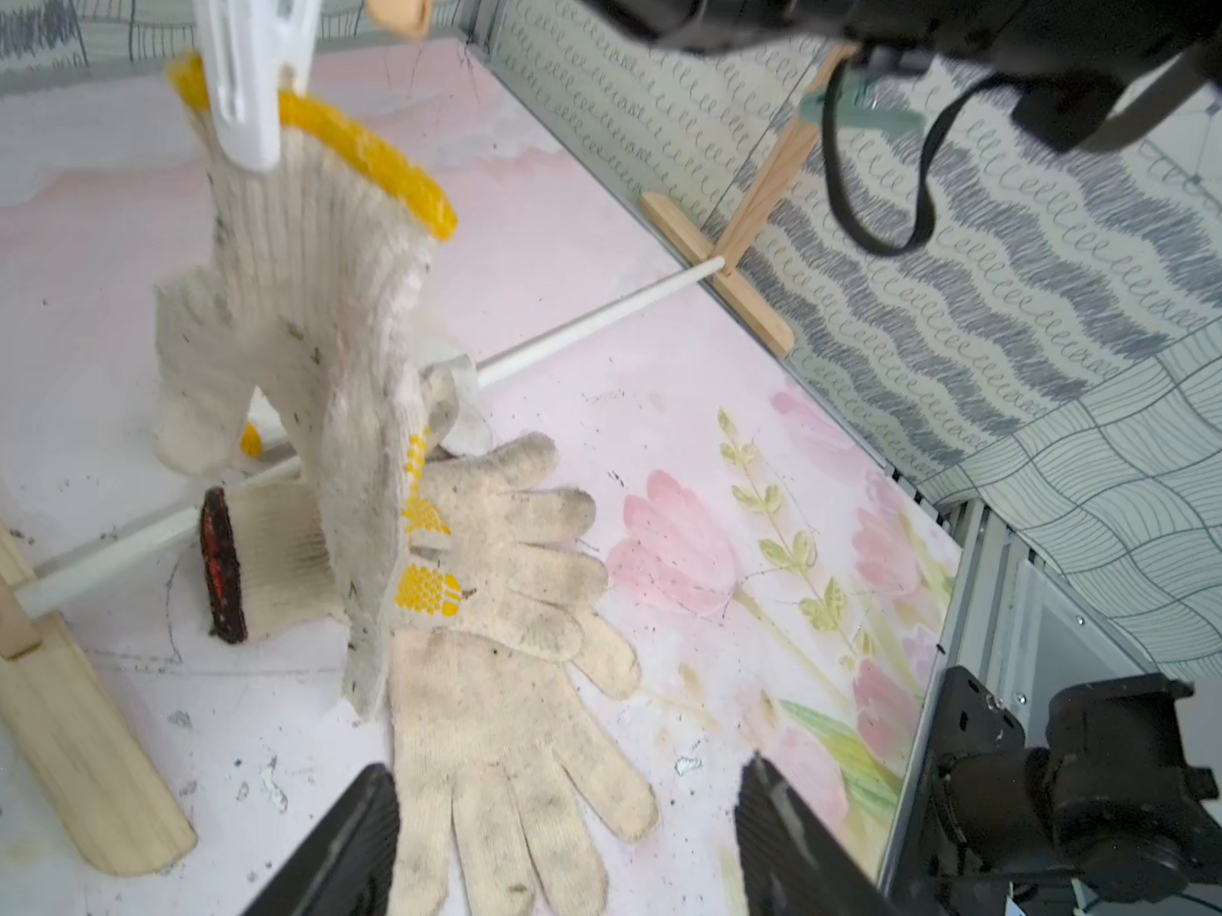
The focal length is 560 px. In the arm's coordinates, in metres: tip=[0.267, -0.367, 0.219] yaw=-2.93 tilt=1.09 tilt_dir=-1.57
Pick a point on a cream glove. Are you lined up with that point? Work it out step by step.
Cream glove: pixel (497, 735)
Where the gripper would land if lowered vertically: (398, 844)
Error right in the picture ~ 0.044 m
Error up in the picture ~ 0.046 m
Picture right, in the arm's axes = (cos(yaw), sin(yaw)) = (cos(-2.93), sin(-2.93)) = (-0.978, -0.210)
Picture up, in the arm's axes = (-sin(yaw), cos(yaw)) = (0.210, -0.978)
Move = error right * picture right + error up * picture up = 0.044 * (-0.978, -0.210) + 0.046 * (0.210, -0.978) = (-0.033, -0.054) m
Goal = tip + move = (0.267, -0.367) + (-0.033, -0.054) = (0.234, -0.421) m
Distance to move = sqrt((-0.033)**2 + (-0.054)**2) = 0.063 m
Lined up (within 0.02 m)? 0.063 >= 0.02, so no
